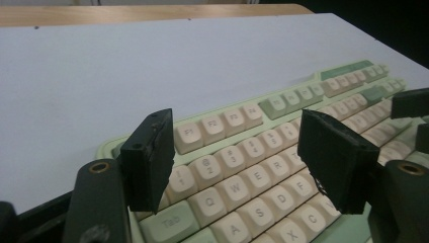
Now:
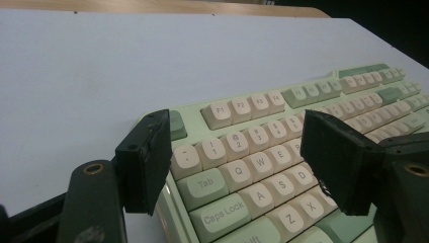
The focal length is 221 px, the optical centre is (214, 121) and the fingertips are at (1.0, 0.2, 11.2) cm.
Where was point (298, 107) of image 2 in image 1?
[278, 118]
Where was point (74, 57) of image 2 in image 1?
[33, 79]
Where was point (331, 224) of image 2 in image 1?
out of view
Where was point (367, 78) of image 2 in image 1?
[350, 78]
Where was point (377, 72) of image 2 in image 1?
[360, 70]
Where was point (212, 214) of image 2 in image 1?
out of view
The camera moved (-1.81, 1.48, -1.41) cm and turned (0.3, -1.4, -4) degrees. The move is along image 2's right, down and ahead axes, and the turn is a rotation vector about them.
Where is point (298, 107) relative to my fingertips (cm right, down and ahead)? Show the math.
Same point in image 1: (278, 118)
Lens distortion: small
Without the rotation = (278, 118) rotated by (-0.3, 1.4, 4) degrees = (284, 124)
Parallax in y = 124 − 107 = 17 px
Pixels from centre = 124 − 121 = 3 px
Depth = (focal length × move down − pixels from centre × move ahead) / parallax = (221 × 1.48 − 3 × (-1.41)) / 17 = (327.08 − (-4.23)) / 17 = 331.31 / 17 = 19.5 cm
Right of the camera = (x − centre x) × depth / focal length = (298 − 214) × 19.5 / 221 = 7.4 cm
Down from the camera = (y − centre y) × depth / focal length = (107 − 121) × 19.5 / 221 = -1.2 cm
Offset = (right, down, depth) − fingertips = (7.4, -1.2, 19.5) − (1.0, 0.2, 11.2) = (6.4, -1.4, 8.3) cm
Would the fingertips close on that exact spot? no
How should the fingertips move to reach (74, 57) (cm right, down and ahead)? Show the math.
Same point in image 1: (33, 79)
Lens distortion: small
Without the rotation = (33, 79) rotated by (-0.3, 1.4, 4) degrees = (45, 69)
Parallax in x = 45 − 74 = -29 px
Pixels from centre = 45 − 214 = -169 px
Depth = (focal length × move right − pixels from centre × move ahead) / parallax = (221 × (-1.81) − (-169) × (-1.41)) / (-29) = (-400.01 − 238.29) / (-29) = -638.3 / (-29) = 22.0 cm
Right of the camera ≈ -14.1 cm
Down from the camera ≈ -6.5 cm
Offset = (right, down, depth) − fingertips = (-14.1, -6.5, 22.0) − (1.0, 0.2, 11.2) = (-15.1, -6.7, 10.8) cm
Would the fingertips close on that exact spot? no
